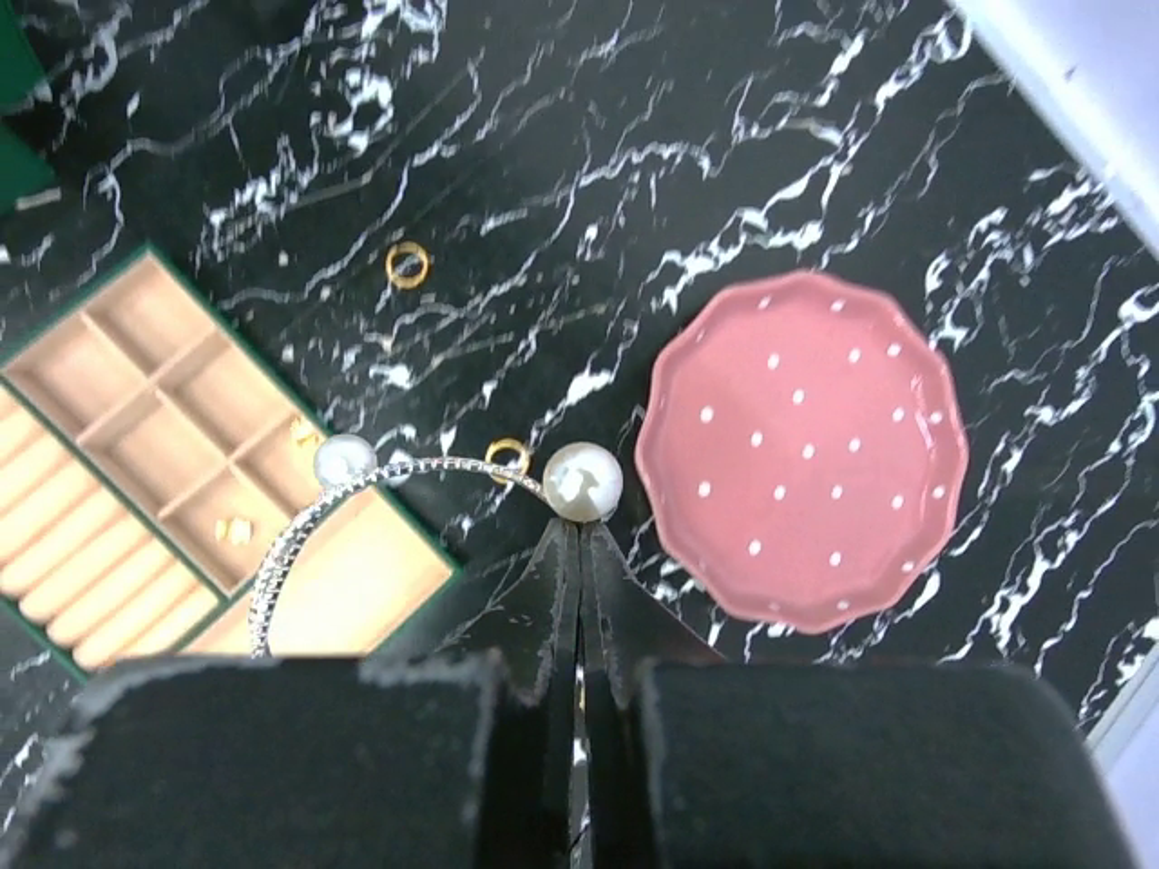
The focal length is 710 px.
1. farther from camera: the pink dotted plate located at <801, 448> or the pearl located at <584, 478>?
pink dotted plate
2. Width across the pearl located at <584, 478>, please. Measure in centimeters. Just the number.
1.6
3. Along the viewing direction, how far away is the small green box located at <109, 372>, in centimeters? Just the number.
33.6
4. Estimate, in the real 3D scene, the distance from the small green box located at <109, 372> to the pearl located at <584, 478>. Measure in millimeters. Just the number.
307
